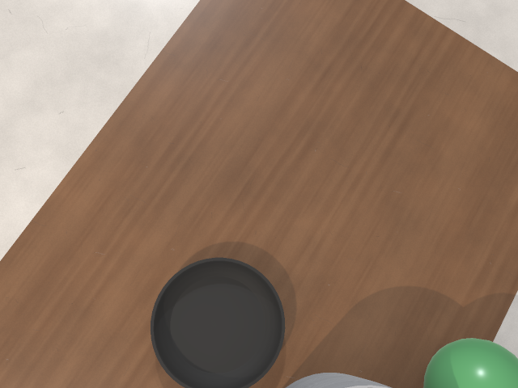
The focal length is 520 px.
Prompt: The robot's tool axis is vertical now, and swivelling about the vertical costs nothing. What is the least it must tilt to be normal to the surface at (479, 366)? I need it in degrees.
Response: About 39°

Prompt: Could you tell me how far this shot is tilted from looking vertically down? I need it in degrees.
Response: About 13°

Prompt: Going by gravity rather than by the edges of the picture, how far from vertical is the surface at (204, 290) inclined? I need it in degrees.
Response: About 90°

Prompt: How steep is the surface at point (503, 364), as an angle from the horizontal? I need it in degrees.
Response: About 37°

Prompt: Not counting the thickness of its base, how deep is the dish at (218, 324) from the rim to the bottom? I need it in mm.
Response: About 14 mm

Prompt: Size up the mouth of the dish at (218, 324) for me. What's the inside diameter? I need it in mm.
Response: About 81 mm

